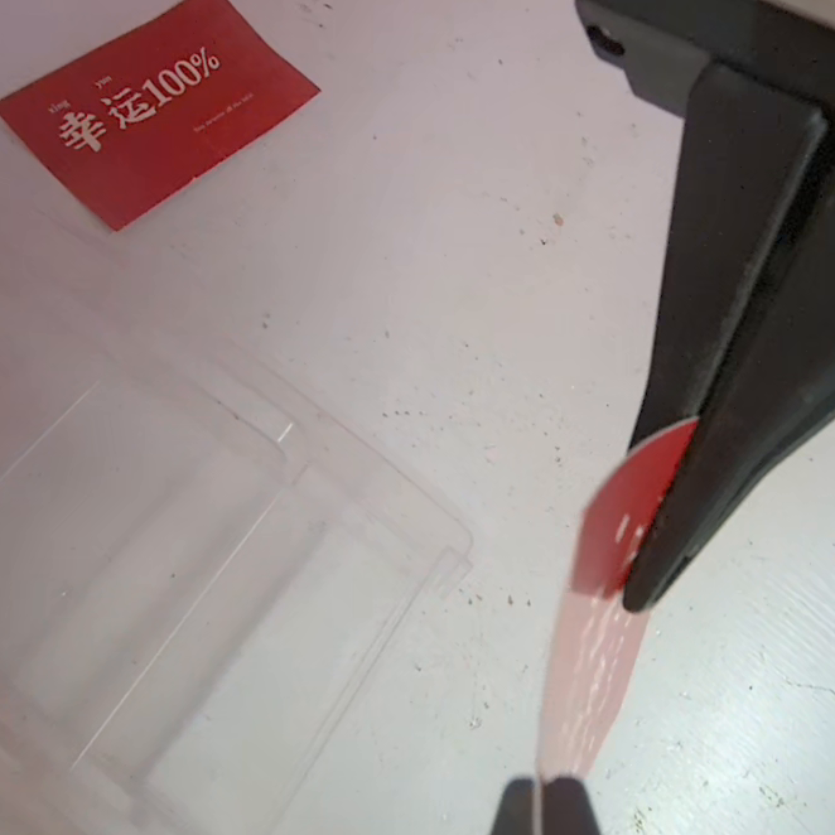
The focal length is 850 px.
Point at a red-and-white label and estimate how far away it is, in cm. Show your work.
Position in the image: (126, 121)
Edges: (50, 170), (256, 33)
Size in pixels = sqrt((256 - 50)**2 + (170 - 33)**2) = 247 px
Real size ~ 14.1 cm
Depth = focal length * real size / size in pixels = 850 * 14.1 / 247 = 48.5 cm
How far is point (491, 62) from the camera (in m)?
0.561
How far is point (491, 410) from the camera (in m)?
0.460
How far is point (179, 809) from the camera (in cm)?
34.7
